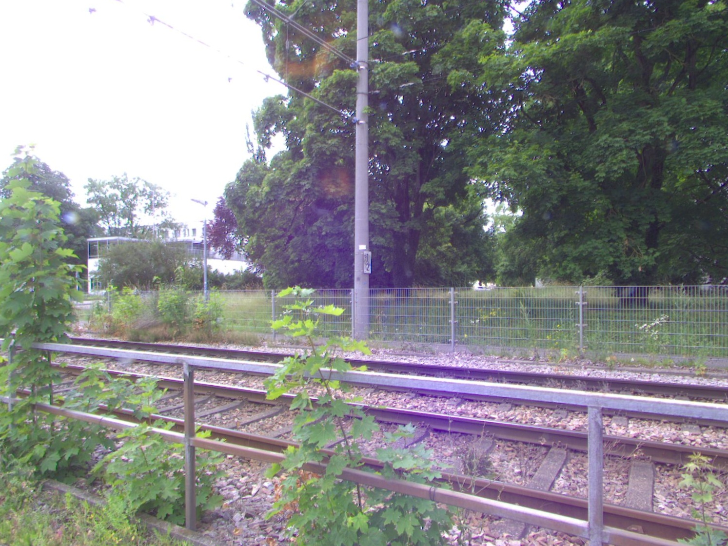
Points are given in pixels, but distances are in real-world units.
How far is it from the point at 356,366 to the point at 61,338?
6.06 m

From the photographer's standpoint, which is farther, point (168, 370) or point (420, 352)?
point (420, 352)

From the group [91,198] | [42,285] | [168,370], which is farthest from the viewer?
[91,198]

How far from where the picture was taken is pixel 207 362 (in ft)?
29.7

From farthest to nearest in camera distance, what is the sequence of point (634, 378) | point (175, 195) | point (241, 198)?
point (175, 195)
point (241, 198)
point (634, 378)

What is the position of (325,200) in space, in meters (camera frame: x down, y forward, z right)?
(-2.35, 16.32, -1.30)

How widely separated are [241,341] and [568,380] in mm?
8421

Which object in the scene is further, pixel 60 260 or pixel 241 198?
pixel 241 198

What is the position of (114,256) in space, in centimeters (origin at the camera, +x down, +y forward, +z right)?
(-83, 2581, -1341)

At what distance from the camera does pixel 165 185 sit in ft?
252

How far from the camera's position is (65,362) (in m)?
3.83

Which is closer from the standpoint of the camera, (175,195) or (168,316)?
(168,316)

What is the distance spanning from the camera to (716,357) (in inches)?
381

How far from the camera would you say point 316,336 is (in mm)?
12241

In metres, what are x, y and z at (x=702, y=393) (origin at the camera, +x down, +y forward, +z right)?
(1.53, 6.25, 4.48)

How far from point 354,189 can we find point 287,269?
3.97 m

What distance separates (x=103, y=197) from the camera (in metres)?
71.0

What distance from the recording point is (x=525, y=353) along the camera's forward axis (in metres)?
9.58

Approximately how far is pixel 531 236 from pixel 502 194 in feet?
8.87

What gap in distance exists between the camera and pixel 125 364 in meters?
9.62

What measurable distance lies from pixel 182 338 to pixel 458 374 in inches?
353

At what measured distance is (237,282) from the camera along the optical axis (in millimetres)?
33347

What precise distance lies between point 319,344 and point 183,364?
12.7 ft
